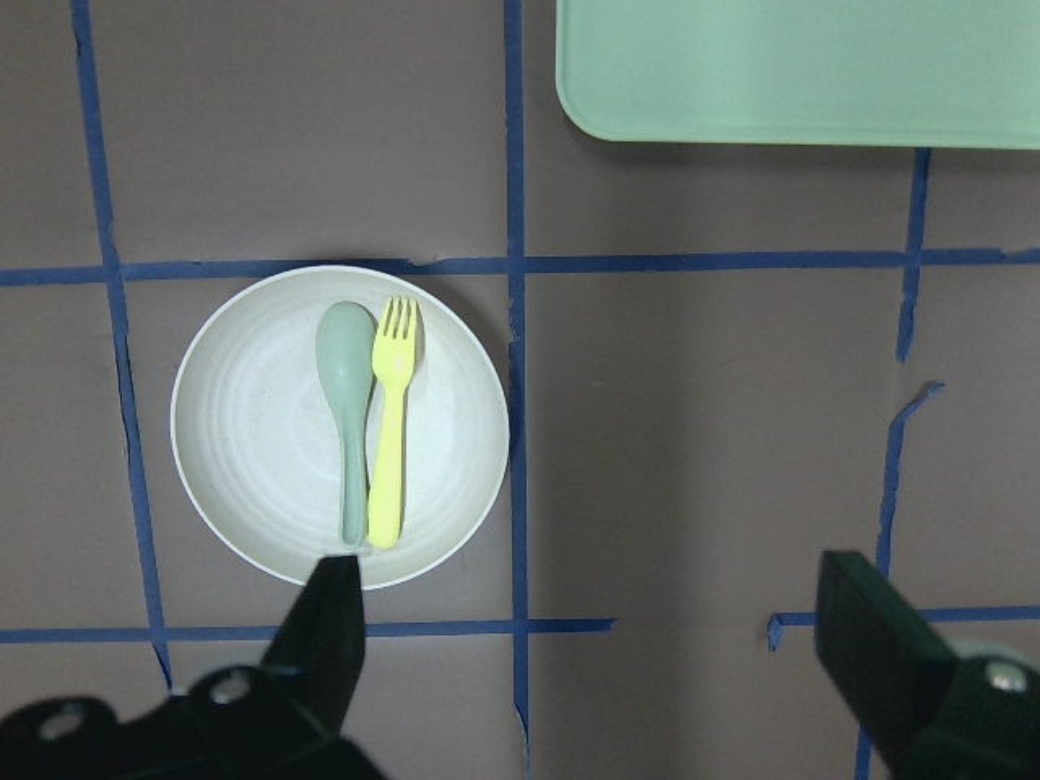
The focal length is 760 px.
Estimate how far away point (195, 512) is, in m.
0.485
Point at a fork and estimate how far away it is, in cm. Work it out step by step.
Pixel: (395, 332)
Edges: (379, 546), (398, 297)
Apparent size = √((398 - 379)² + (546 - 297)²) = 250 px
True size ≈ 15.5 cm
Distance = focal length × true size / apparent size = 760 × 15.5 / 250 = 47.1 cm
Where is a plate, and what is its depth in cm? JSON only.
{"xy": [251, 418], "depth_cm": 46.8}
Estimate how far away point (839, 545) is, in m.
0.498
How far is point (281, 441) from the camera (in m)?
0.473
